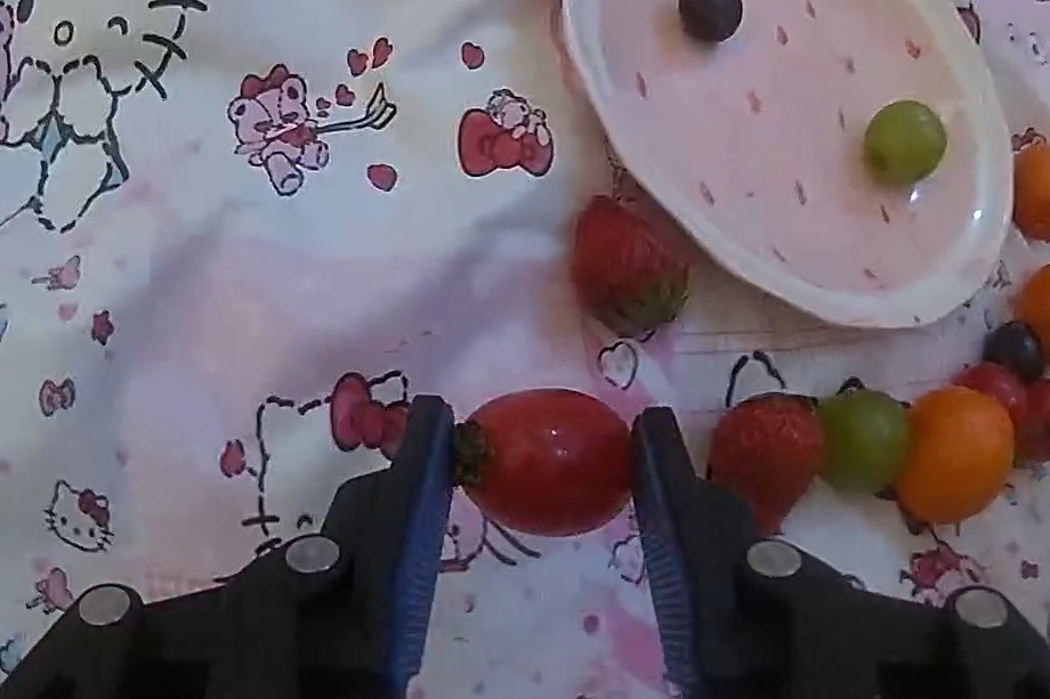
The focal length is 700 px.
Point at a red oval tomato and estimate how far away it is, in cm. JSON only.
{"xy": [550, 460], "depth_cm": 11.2}
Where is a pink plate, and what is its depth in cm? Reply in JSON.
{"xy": [970, 87], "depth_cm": 25.9}
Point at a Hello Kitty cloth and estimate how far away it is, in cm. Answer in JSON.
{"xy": [80, 201], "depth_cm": 15.8}
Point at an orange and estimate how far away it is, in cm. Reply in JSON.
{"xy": [953, 452], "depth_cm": 17.8}
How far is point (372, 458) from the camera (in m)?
0.162
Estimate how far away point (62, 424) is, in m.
0.129
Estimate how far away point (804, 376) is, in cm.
20.8
